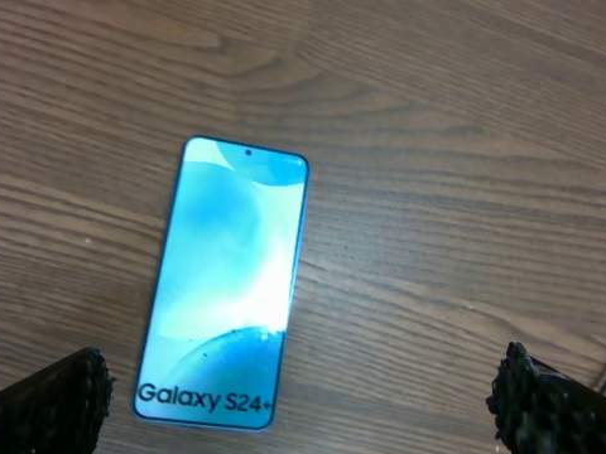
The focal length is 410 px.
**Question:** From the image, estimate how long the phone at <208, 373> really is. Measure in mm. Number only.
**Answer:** 156

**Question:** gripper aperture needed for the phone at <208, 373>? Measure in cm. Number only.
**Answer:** 7.3

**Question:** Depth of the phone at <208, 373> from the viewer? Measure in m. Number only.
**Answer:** 0.220

